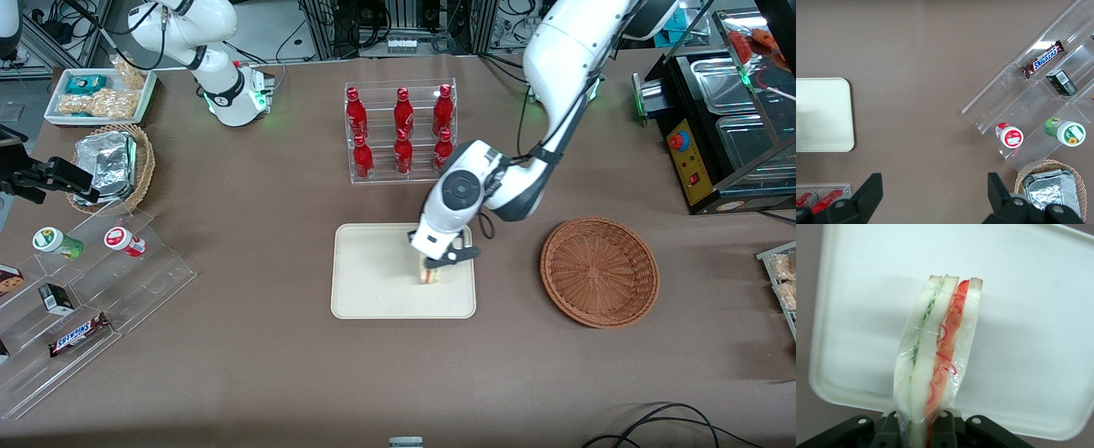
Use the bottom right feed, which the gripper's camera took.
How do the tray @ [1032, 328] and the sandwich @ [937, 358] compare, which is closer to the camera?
The sandwich.
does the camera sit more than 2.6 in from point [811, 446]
Yep.
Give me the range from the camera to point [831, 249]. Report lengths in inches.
8.1 in.
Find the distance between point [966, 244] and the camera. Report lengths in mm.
218 mm.
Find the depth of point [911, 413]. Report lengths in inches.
4.4 in.
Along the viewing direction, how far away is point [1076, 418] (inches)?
11.9 in.
